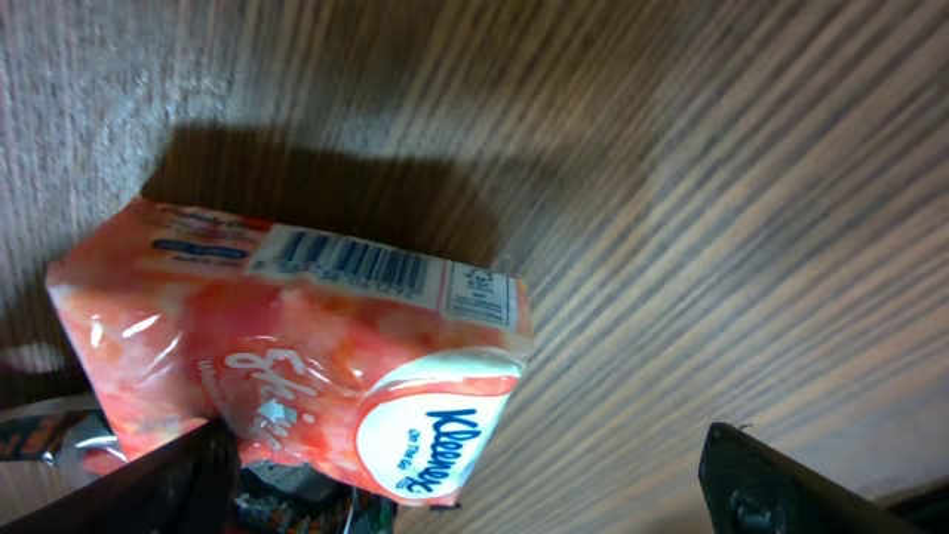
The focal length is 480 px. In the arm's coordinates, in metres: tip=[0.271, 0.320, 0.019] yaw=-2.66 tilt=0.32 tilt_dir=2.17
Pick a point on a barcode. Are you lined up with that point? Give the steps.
Barcode: at (387, 269)
Going straight down, the gripper lands at: (469, 441)
Offset right in the image ≈ -0.014 m
Offset up in the image ≈ 0.031 m
Image right, in the arm's axes = (cos(yaw), sin(yaw)) = (cos(-2.66), sin(-2.66)) = (-0.886, -0.463)
Image up, in the arm's axes = (-sin(yaw), cos(yaw)) = (0.463, -0.886)
Move = offset right × image right + offset up × image up = -0.014 × (-0.886, -0.463) + 0.031 × (0.463, -0.886) = (0.027, -0.021) m
Goal = tip + move = (0.271, 0.320) + (0.027, -0.021) = (0.298, 0.299) m
Distance to move = √(0.027² + (-0.021)²) = 0.034 m
Lined up (within 0.02 m)? 0.034 ≥ 0.02, so no
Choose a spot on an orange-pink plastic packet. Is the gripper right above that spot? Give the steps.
Orange-pink plastic packet: at (321, 335)
Going straight down, the gripper lands at: (469, 441)
Offset right in the image ≈ -0.023 m
Offset up in the image ≈ 0.029 m
Image right, in the arm's axes = (cos(yaw), sin(yaw)) = (cos(-2.66), sin(-2.66)) = (-0.886, -0.463)
Image up, in the arm's axes = (-sin(yaw), cos(yaw)) = (0.463, -0.886)
Move = offset right × image right + offset up × image up = -0.023 × (-0.886, -0.463) + 0.029 × (0.463, -0.886) = (0.034, -0.015) m
Goal = tip + move = (0.271, 0.320) + (0.034, -0.015) = (0.305, 0.305) m
Distance to move = √(0.034² + (-0.015)²) = 0.037 m
Lined up (within 0.02 m)? 0.037 ≥ 0.02, so no
